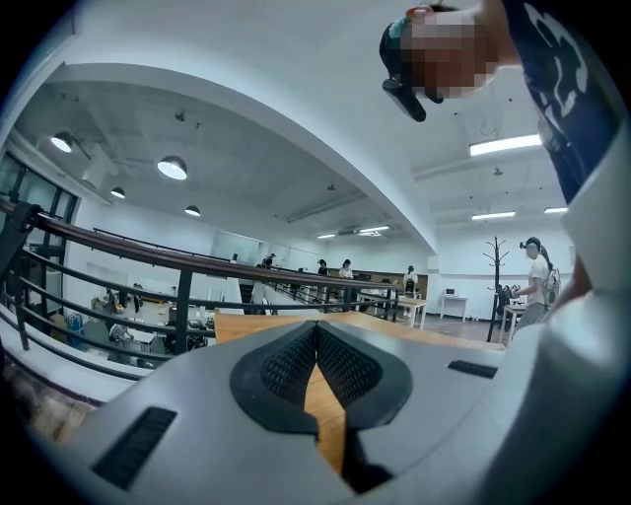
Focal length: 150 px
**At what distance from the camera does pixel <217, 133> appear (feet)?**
The depth is 7.7 feet.

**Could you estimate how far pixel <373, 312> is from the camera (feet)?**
Somewhere near 9.9 feet.

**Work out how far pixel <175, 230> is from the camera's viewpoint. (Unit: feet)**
13.7 feet, roughly.

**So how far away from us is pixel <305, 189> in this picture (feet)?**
The depth is 14.3 feet.

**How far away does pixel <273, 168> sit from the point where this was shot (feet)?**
About 11.5 feet.

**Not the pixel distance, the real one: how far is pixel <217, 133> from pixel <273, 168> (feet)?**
That's roughly 5.1 feet.

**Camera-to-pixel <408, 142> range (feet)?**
About 7.2 feet.

